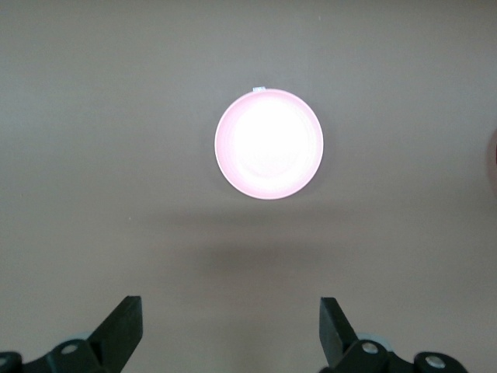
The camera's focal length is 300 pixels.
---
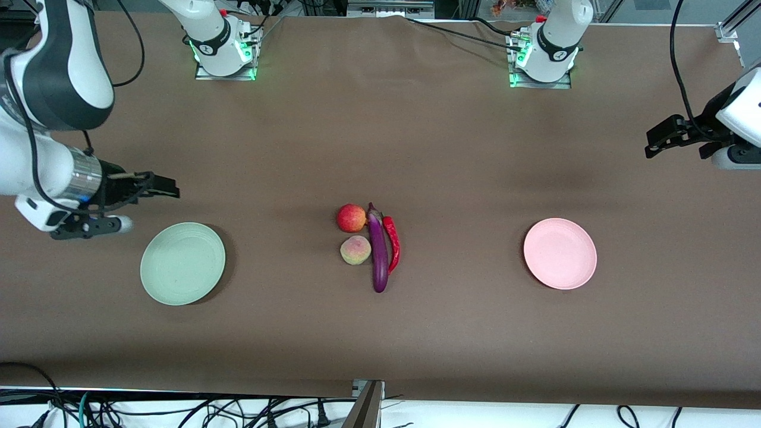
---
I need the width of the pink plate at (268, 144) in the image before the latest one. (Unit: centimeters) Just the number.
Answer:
19.8
